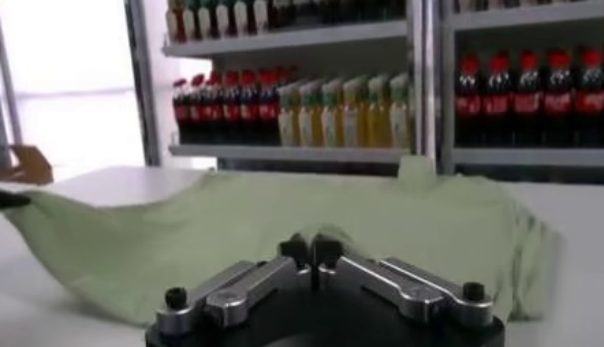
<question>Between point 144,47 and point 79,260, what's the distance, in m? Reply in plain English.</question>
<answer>The straight-line distance between point 144,47 and point 79,260 is 2.134 meters.</answer>
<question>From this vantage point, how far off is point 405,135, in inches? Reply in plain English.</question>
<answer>Relative to the camera, point 405,135 sits at a depth of 50.9 inches.</answer>
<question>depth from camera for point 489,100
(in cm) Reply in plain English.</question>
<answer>Point 489,100 has a depth from the camera of 118.0 centimeters.</answer>
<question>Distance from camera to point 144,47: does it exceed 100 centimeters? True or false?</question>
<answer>true</answer>
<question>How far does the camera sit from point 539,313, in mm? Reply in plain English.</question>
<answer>Point 539,313 appears at a camera distance of 394 millimeters.</answer>
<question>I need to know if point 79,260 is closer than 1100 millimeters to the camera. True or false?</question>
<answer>true</answer>
